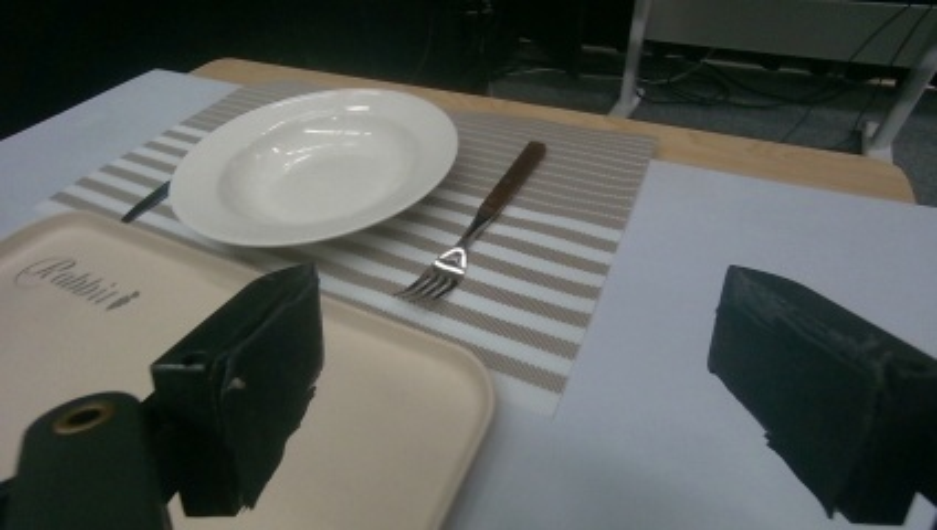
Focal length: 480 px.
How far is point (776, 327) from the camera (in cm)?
7.6
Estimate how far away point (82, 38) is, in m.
0.685
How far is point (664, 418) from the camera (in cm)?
23.1
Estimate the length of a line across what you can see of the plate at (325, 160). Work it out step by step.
True size ≈ 20.7 cm
Opposite edges: (172, 207), (453, 127)
Size in pixels = sqrt((453 - 172)^2 + (207 - 127)^2) = 292 px
